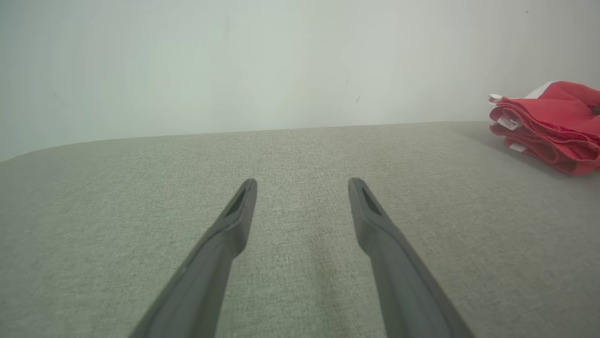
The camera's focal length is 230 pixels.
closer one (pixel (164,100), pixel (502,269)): pixel (502,269)
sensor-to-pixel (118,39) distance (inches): 15.0
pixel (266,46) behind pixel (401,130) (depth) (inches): 2.7
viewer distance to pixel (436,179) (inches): 9.2
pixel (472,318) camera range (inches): 5.1
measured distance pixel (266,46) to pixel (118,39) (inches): 10.2
